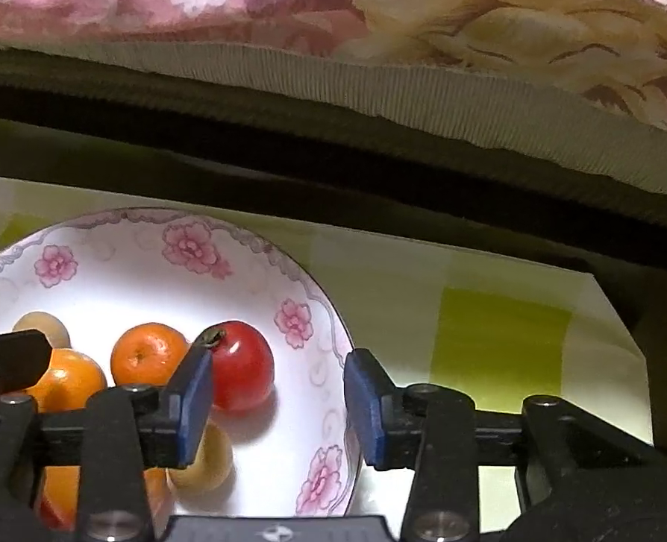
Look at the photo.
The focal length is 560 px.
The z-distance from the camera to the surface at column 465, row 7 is 6 inches.
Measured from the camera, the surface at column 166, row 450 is 4 inches away.
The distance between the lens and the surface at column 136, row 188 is 10 inches.
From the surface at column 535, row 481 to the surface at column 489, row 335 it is 6 inches.
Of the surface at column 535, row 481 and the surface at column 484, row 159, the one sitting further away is the surface at column 484, row 159.
